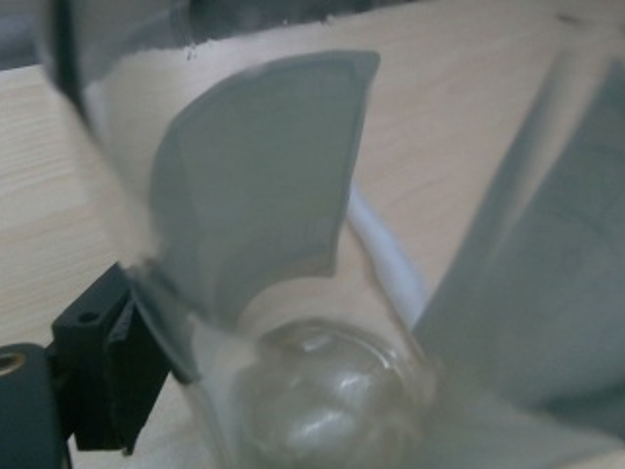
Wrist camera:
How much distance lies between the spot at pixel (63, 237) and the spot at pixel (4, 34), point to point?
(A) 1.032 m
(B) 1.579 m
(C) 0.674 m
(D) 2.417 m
(B)

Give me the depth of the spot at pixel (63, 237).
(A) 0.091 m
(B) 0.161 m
(B)

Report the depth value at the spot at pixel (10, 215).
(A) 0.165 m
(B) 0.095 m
(A)

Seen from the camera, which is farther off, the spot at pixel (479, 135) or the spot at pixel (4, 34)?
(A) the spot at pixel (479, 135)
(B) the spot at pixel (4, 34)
(B)

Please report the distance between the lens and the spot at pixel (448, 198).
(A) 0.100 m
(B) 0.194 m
(B)

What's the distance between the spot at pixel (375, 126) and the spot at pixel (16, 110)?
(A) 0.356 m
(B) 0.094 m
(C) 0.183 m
(C)

